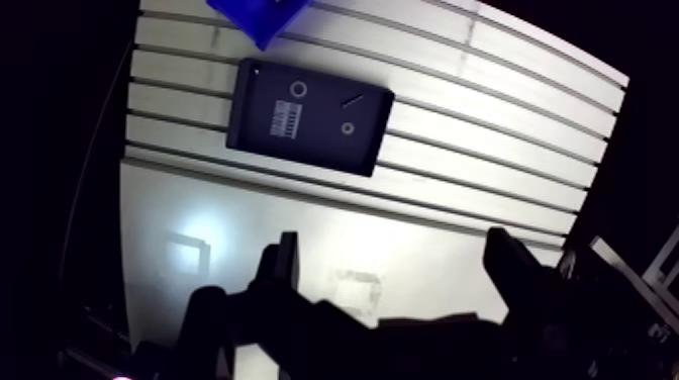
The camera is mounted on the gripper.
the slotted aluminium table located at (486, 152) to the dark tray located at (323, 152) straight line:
25.2 cm.
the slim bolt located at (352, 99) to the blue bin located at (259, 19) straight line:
16.8 cm.
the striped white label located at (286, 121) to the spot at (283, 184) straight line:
9.9 cm.
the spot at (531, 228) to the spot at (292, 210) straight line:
42.5 cm.
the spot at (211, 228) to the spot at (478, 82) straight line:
46.5 cm.
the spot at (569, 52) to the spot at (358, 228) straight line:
44.9 cm.
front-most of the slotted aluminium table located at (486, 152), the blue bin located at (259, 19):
The blue bin.
